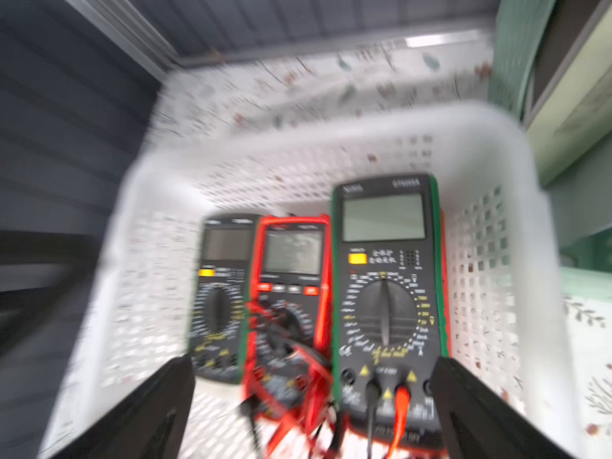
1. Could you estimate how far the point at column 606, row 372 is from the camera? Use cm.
around 18.9 centimetres
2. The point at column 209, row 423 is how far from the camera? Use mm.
around 299 millimetres
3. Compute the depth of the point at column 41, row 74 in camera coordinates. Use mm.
around 370 millimetres
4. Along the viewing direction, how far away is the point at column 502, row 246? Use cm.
around 16.5 centimetres
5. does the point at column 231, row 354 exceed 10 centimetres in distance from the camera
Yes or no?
yes
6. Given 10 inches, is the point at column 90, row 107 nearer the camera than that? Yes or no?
no
